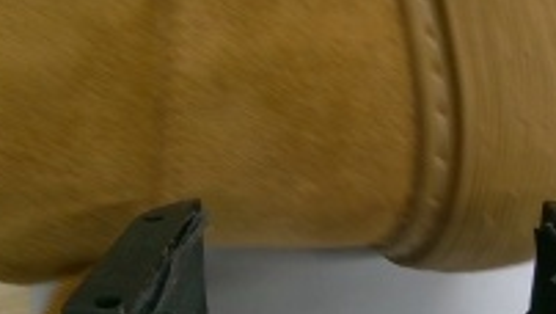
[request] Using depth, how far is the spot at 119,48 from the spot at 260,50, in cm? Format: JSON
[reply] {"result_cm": 2.4}
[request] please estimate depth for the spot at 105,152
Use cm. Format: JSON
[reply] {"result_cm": 10.7}
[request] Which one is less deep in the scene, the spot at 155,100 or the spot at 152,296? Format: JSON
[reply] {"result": "spot at 152,296"}
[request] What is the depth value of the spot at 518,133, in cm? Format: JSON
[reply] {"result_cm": 11.3}
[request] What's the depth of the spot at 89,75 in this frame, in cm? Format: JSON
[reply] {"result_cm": 10.4}
